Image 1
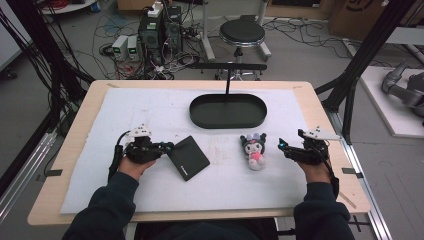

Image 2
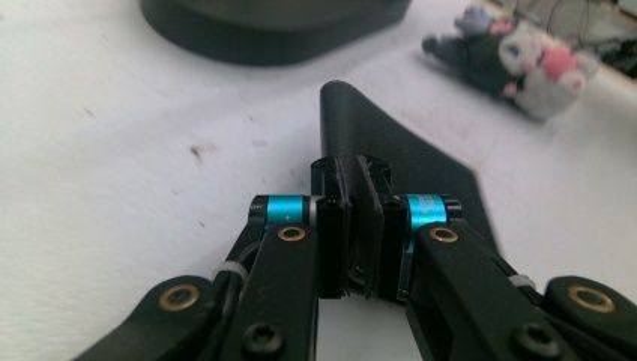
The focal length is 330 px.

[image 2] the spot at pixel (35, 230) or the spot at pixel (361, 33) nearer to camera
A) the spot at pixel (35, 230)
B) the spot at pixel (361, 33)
A
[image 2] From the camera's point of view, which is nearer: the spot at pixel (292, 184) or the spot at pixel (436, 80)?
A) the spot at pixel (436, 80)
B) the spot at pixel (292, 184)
B
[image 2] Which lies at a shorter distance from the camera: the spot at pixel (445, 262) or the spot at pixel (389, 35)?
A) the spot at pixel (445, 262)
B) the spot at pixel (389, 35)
A
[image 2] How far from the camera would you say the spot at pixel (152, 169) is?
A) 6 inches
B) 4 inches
A
